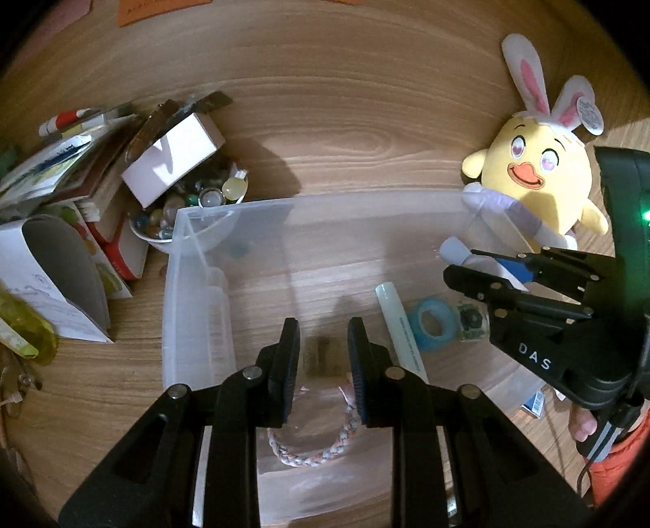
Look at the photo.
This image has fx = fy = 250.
The range from the camera to the spot at pixel (x=437, y=311) is 17.7cm.
The spot at pixel (x=184, y=190) has a depth from the camera of 16.2cm.
From where the picture was taken, the spot at pixel (x=166, y=175) is about 14.1cm away.
From the camera's viewpoint, the closer of the spot at pixel (x=158, y=319) and the spot at pixel (x=362, y=146) is the spot at pixel (x=158, y=319).
Of the two, the spot at pixel (x=431, y=82) and the spot at pixel (x=230, y=249), the farther is the spot at pixel (x=431, y=82).
